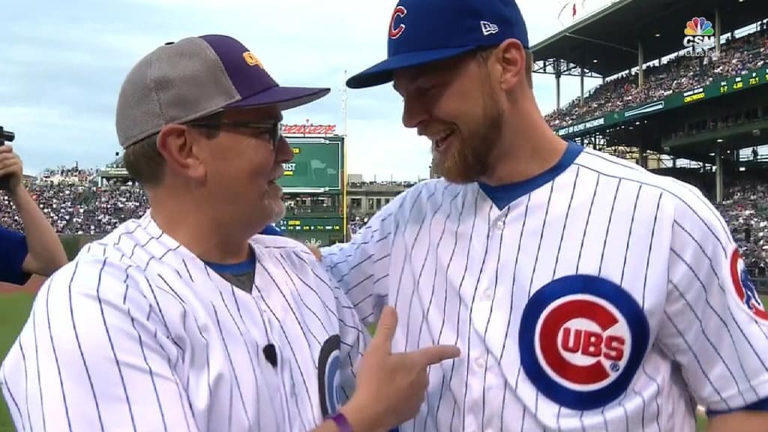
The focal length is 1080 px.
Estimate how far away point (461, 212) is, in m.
1.458
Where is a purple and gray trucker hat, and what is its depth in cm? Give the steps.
Pixel: (198, 85)
Opposite edges: (118, 97), (328, 88)
Apparent size = sqrt((328 - 118)**2 + (97 - 88)**2) = 210 px
Real size ~ 24.5 cm
Depth = focal length * real size / apparent size = 1080 * 24.5 / 210 = 126.0 cm
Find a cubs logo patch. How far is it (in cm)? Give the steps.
Pixel: (583, 340)
Opposite edges: (572, 408), (590, 276)
Apparent size = sqrt((590 - 572)**2 + (408 - 276)**2) = 133 px
Real size ~ 16.2 cm
Depth = focal length * real size / apparent size = 1080 * 16.2 / 133 = 131.5 cm
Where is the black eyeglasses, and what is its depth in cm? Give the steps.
Pixel: (247, 126)
Opposite edges: (187, 123), (282, 131)
Apparent size = sqrt((282 - 187)**2 + (131 - 123)**2) = 95 px
Real size ~ 11.6 cm
Depth = focal length * real size / apparent size = 1080 * 11.6 / 95 = 131.9 cm
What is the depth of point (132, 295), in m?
1.137
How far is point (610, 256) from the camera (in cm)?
132.0
